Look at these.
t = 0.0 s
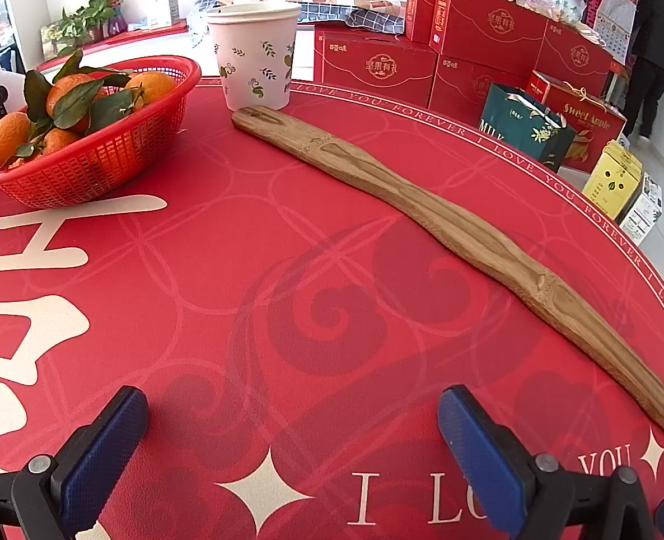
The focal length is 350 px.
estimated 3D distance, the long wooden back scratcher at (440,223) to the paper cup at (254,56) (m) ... 0.168
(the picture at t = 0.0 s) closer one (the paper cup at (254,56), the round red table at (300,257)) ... round red table
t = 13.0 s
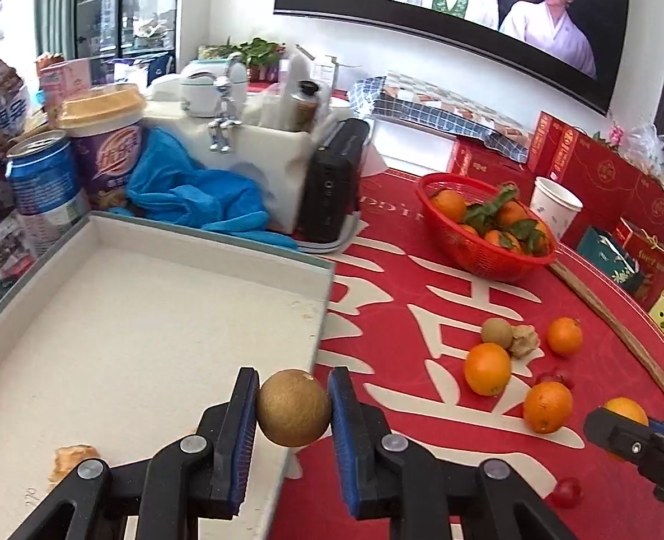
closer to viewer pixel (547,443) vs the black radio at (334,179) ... pixel (547,443)
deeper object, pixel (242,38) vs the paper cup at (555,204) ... pixel (242,38)
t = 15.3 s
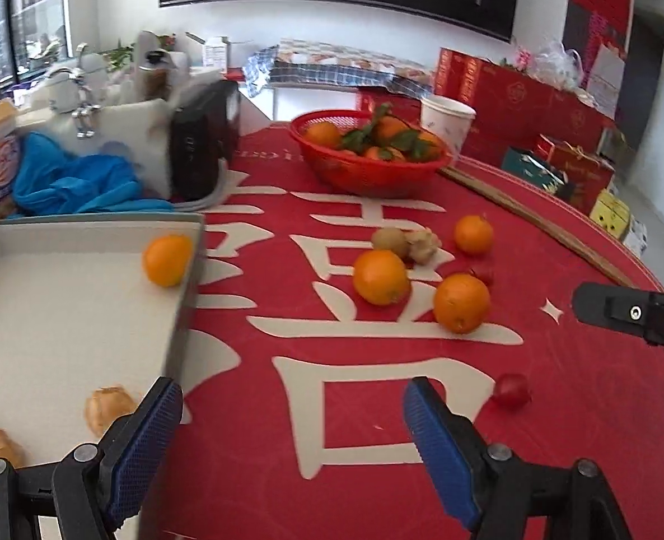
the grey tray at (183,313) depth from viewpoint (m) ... 0.172
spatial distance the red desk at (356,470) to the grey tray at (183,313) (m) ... 0.121
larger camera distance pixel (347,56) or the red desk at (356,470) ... pixel (347,56)
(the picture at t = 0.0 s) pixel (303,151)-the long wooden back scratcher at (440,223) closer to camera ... long wooden back scratcher at (440,223)
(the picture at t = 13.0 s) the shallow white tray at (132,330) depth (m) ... 0.200
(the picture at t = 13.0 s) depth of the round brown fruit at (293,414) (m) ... 0.096
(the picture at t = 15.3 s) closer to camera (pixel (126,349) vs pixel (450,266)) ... pixel (126,349)
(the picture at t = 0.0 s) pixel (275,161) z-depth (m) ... 0.201
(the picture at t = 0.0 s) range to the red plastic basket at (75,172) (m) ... 0.135
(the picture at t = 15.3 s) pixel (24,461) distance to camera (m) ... 0.101
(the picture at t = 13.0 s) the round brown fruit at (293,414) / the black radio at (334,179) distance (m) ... 0.214
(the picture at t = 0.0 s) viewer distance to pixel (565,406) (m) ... 0.116
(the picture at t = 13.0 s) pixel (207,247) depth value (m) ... 0.242
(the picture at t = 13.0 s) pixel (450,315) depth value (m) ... 0.276
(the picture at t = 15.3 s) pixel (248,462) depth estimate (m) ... 0.138
